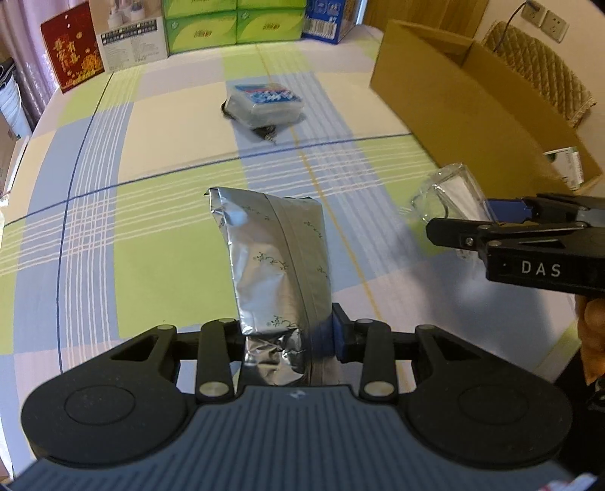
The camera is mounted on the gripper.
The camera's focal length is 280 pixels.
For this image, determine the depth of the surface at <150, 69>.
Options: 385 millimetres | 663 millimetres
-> 385 millimetres
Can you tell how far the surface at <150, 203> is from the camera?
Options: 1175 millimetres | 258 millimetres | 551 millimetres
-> 258 millimetres
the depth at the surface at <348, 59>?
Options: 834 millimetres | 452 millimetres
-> 452 millimetres
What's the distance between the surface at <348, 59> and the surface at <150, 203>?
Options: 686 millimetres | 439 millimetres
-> 439 millimetres
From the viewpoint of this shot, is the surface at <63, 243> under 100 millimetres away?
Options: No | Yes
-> No
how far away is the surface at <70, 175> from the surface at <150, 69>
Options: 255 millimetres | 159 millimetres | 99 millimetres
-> 255 millimetres
